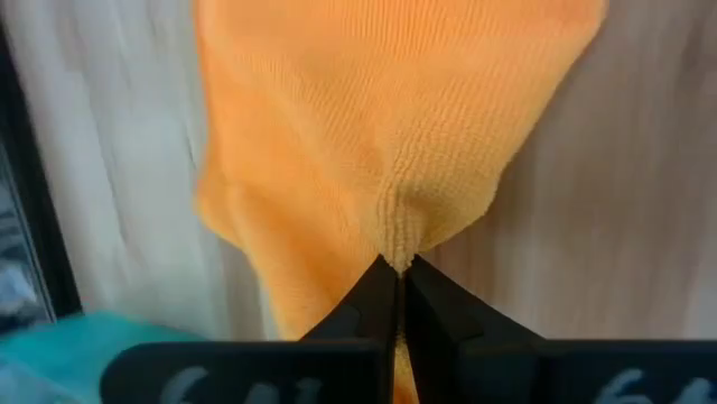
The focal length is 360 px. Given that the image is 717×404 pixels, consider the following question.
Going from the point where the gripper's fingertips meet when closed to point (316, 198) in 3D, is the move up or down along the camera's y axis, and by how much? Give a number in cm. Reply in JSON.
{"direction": "up", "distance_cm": 2.2}

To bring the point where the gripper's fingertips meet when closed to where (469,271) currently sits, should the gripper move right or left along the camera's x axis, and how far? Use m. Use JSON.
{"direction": "right", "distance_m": 0.030}

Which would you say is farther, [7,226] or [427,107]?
[7,226]

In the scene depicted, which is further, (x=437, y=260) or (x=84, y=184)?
(x=84, y=184)

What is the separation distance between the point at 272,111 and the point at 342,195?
48 millimetres

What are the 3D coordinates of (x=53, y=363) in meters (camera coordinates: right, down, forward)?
(-0.194, 0.098, 0.225)

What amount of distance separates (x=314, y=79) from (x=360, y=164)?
0.121 ft

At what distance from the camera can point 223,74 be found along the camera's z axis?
0.526 feet

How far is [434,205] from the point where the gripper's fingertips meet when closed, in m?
0.022

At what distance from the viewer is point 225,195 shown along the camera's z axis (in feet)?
0.568

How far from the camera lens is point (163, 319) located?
10.12 inches

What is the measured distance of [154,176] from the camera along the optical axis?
0.218m

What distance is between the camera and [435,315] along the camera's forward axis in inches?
2.70

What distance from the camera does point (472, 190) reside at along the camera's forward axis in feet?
0.365

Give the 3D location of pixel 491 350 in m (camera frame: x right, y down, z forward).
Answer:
(0.017, 0.019, 0.047)

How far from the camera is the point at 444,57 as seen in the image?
4.43 inches

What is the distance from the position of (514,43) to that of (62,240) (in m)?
0.367

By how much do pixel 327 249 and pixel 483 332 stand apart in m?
0.094

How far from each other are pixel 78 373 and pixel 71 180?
0.463 ft

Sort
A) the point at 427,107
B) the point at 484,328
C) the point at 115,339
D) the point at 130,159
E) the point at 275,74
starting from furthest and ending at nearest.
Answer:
1. the point at 115,339
2. the point at 130,159
3. the point at 275,74
4. the point at 427,107
5. the point at 484,328

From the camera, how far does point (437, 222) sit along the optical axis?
114 millimetres

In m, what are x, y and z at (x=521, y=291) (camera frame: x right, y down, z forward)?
(0.056, 0.030, 0.128)

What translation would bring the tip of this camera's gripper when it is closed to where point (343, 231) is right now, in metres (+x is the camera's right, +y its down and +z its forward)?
(-0.017, -0.009, 0.032)

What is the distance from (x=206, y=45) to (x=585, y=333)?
0.621 feet

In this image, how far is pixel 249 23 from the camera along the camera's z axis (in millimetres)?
144

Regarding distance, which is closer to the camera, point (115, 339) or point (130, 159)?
point (130, 159)

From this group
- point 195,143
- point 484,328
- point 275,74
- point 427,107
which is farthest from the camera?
point 195,143
